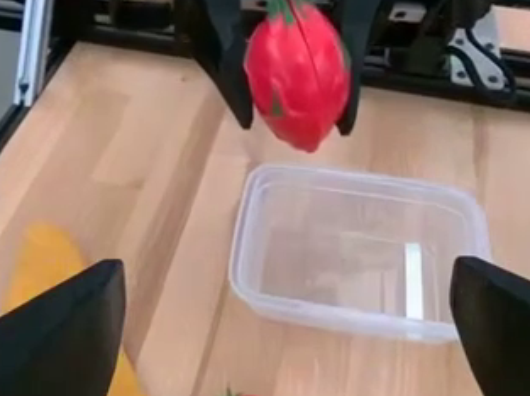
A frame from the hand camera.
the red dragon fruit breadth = 5.2 cm
